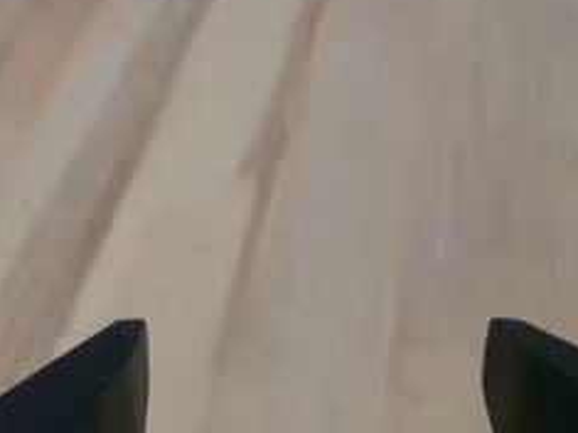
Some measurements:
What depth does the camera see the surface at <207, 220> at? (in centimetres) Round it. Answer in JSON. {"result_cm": 26}
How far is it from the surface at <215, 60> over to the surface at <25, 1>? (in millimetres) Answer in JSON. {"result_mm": 90}
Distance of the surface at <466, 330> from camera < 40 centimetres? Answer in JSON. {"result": true}
